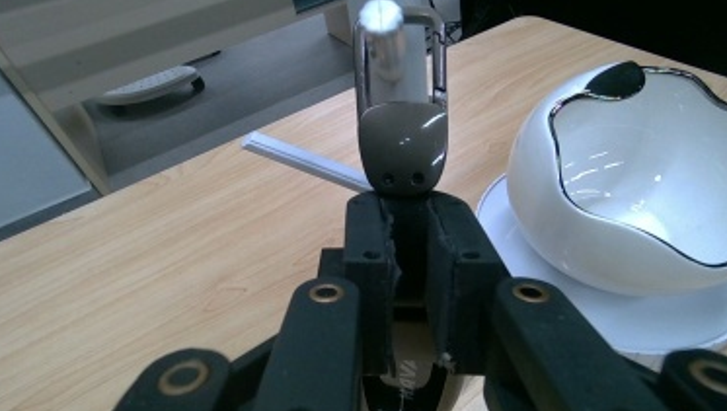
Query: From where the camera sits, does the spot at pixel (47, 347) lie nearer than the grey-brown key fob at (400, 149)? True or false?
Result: false
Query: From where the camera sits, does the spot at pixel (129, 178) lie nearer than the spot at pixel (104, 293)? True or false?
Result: false
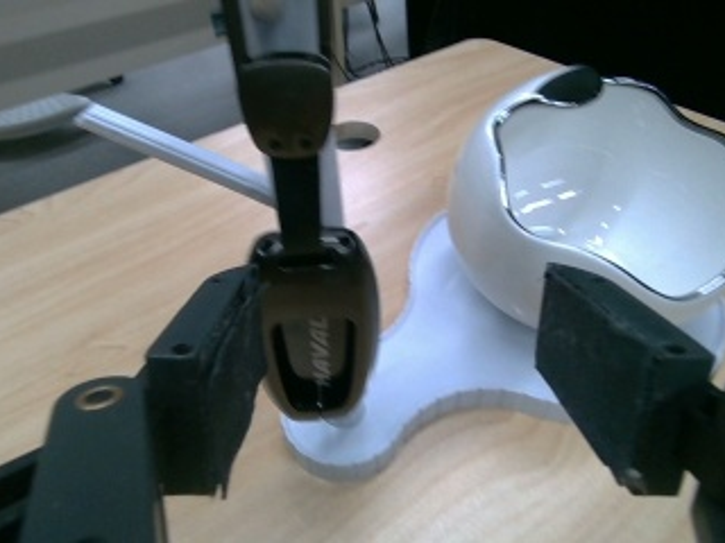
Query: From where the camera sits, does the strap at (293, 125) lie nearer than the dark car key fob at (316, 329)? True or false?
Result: true
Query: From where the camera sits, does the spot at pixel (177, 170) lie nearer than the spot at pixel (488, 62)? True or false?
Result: true
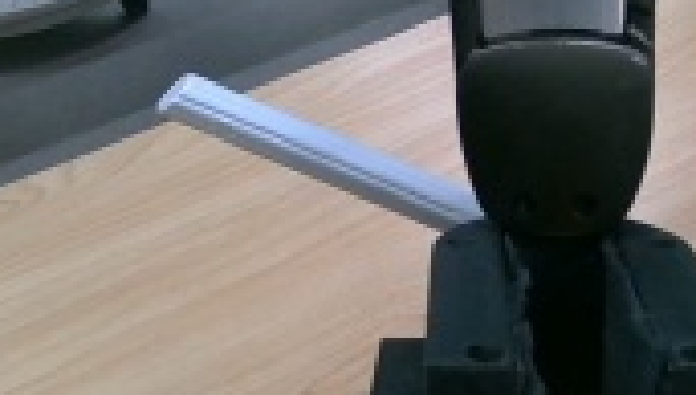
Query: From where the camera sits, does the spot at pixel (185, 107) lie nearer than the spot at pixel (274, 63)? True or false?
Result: true
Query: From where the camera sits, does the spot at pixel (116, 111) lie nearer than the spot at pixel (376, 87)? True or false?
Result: false
